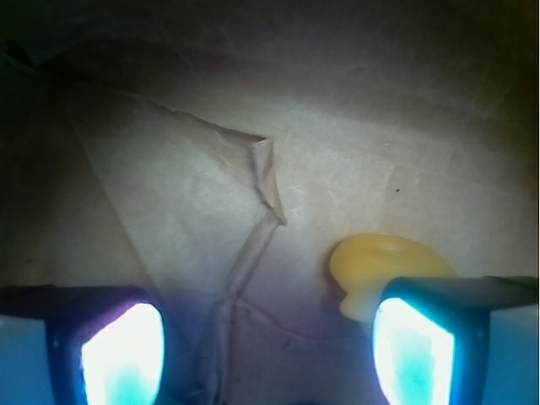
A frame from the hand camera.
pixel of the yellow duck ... x=379, y=271
